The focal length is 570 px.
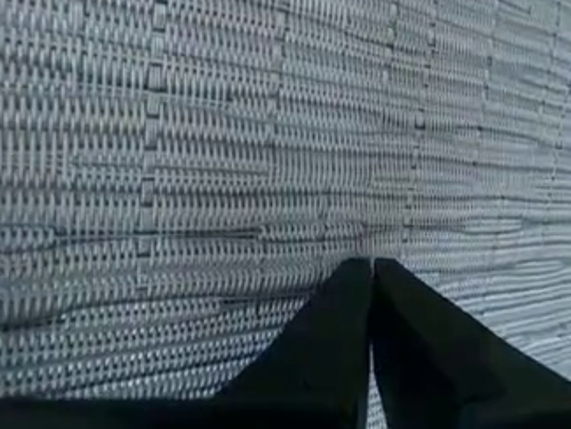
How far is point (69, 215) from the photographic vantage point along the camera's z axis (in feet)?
0.25

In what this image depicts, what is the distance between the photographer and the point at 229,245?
0.09 m

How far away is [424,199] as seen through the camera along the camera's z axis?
0.359 feet

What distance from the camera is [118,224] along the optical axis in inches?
3.14

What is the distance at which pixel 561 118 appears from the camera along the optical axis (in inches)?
5.17

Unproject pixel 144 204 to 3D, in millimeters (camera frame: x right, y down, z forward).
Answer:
(-20, -1, 81)

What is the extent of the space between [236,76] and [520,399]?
5.7 cm

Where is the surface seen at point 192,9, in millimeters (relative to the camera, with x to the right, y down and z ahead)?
(-13, -29, 79)

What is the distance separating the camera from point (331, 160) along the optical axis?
96mm

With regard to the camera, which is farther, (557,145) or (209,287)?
(557,145)

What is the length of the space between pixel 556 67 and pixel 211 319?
96 mm

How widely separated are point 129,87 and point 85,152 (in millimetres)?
10

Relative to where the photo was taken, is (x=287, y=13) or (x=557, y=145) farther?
(x=557, y=145)

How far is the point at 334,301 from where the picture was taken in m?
0.09

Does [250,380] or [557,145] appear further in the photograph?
[557,145]

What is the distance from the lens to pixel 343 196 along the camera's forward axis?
0.323 ft

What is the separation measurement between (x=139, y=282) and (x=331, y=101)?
0.04 metres
